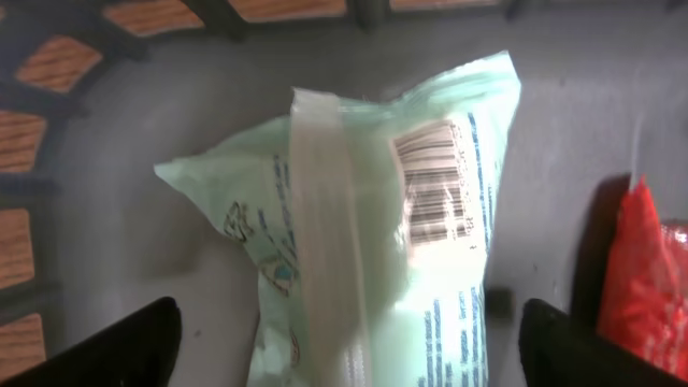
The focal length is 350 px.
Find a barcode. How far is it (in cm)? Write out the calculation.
Pixel: (428, 152)
Opposite edges: (424, 126), (443, 240)
Size in pixels = √((443 - 424)² + (240 - 126)²) = 116 px
True size ≈ 2.2 cm
Depth = focal length × true size / size in pixels = 350 × 2.2 / 116 = 6.6 cm
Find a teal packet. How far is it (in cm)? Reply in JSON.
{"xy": [349, 188], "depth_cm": 6.5}
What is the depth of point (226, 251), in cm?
10.8
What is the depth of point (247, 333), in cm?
11.3
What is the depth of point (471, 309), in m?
0.067
